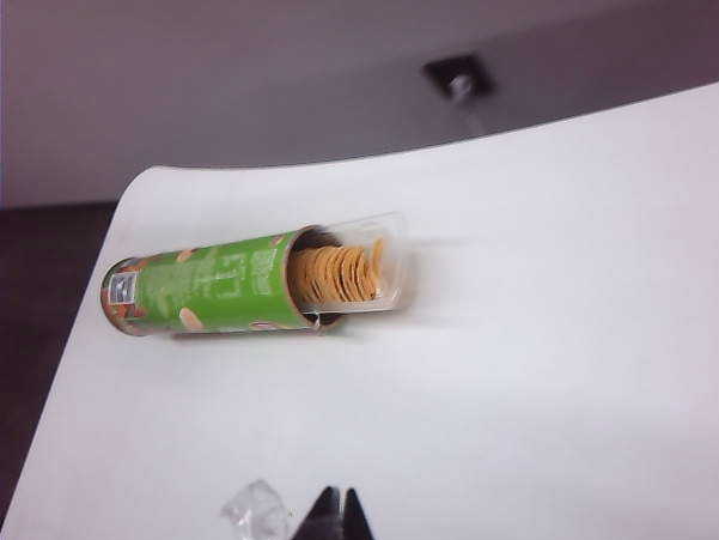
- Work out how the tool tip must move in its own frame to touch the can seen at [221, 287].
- 11.0 centimetres to the left, then 11.2 centimetres down, then 24.9 centimetres forward
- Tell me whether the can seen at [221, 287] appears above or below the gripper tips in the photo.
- above
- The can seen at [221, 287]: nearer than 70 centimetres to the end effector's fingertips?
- yes
